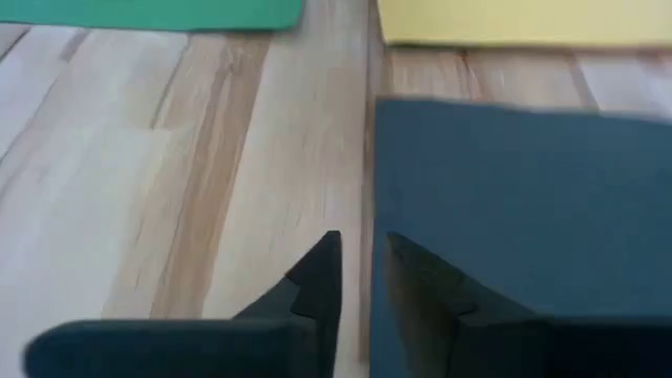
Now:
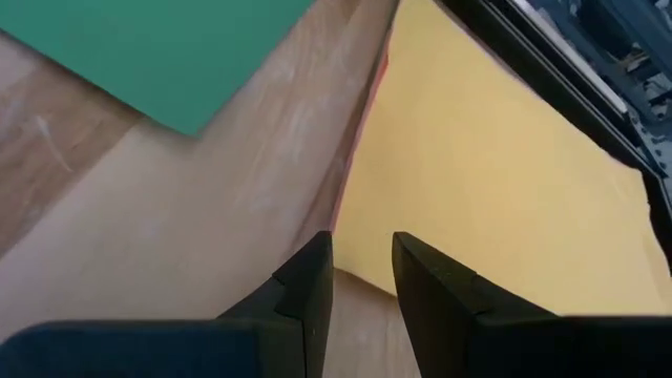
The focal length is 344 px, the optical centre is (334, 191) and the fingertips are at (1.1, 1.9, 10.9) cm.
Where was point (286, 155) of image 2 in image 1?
[343, 23]
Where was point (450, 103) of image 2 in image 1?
out of view
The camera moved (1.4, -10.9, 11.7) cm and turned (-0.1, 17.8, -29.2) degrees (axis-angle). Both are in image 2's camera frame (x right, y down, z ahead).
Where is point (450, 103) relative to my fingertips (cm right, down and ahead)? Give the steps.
In image 1: out of view, so can't triangulate
Estimated depth ≈ 22.5 cm
Right of the camera = (x − centre x) × depth / focal length = (450 − 334) × 22.5 / 344 = 7.6 cm
Down from the camera = (y − centre y) × depth / focal length = (103 − 191) × 22.5 / 344 = -5.8 cm
Offset = (right, down, depth) − fingertips = (7.6, -5.8, 22.5) − (1.1, 1.9, 10.9) = (6.5, -7.7, 11.6) cm
Between the fingers? no
